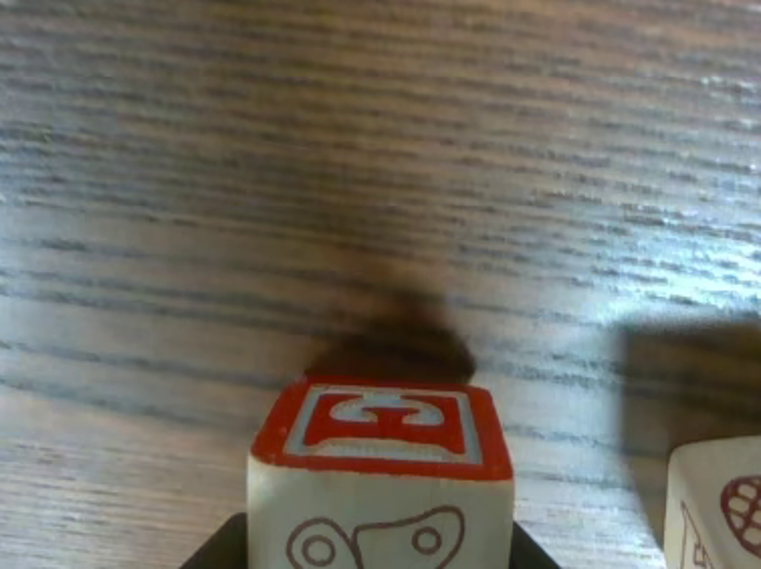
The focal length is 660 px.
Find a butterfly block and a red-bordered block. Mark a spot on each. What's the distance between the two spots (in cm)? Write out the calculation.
Butterfly block: at (382, 479), depth ≈ 7.2 cm
Red-bordered block: at (350, 424), depth ≈ 8.3 cm
Gap in the image plane ≈ 0.6 cm
Depth gap = 8.3 - 7.2 = 1.1 cm
Straight-line distance = √(gap in the image plane² + depth gap²) = √(0.6² + 1.1²) = 1.3 cm
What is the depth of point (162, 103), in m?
0.078
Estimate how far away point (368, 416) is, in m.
0.085
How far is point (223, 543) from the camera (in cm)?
8.1
